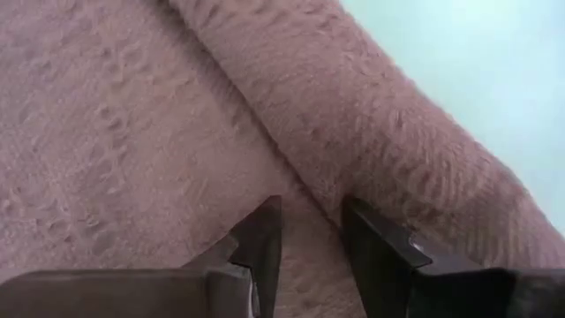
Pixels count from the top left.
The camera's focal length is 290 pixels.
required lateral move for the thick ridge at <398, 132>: right
